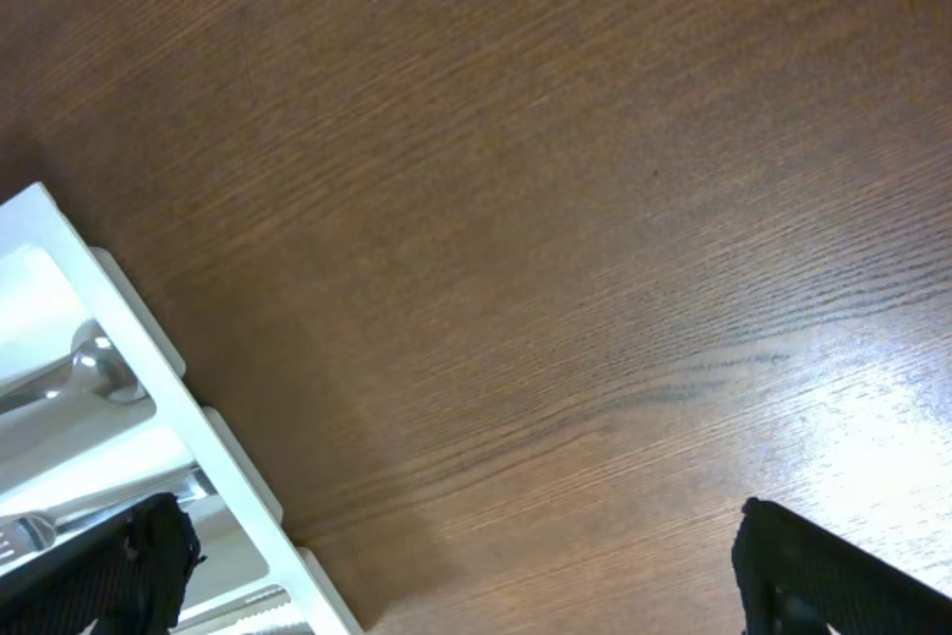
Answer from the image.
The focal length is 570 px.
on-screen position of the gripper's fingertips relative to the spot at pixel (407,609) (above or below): Above
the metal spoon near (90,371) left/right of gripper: Left
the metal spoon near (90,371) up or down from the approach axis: Down
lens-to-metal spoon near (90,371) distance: 32.3 centimetres
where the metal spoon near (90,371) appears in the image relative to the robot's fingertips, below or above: Above
